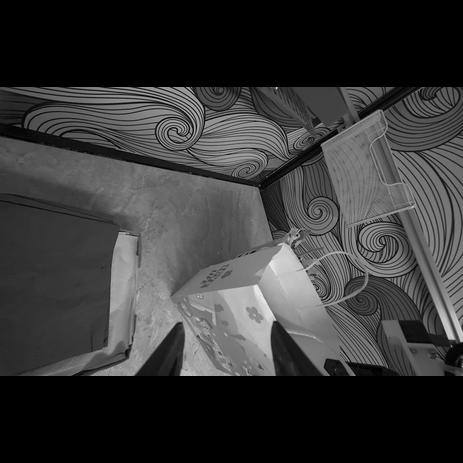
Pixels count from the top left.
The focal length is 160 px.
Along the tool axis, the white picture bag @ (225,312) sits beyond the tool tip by 11.7 centimetres.
